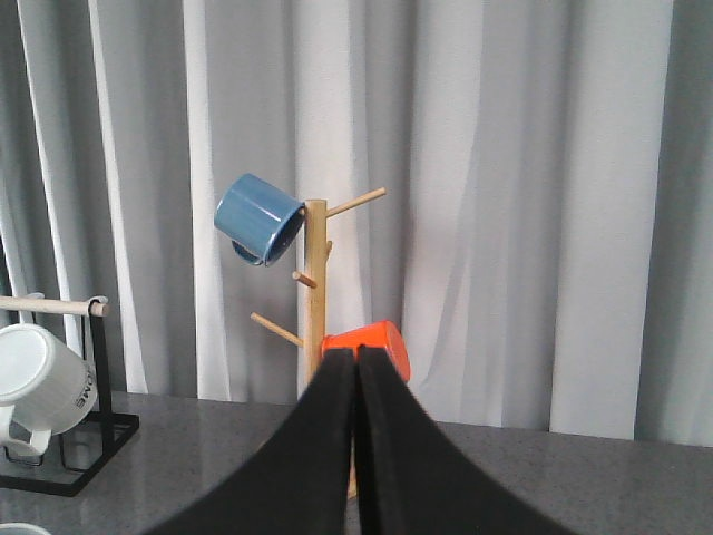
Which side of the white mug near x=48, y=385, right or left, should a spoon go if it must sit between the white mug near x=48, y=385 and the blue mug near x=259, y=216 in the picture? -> Right
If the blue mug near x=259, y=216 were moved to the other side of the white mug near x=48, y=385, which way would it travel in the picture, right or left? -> Left
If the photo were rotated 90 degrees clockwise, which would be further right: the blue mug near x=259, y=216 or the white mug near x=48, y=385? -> The blue mug
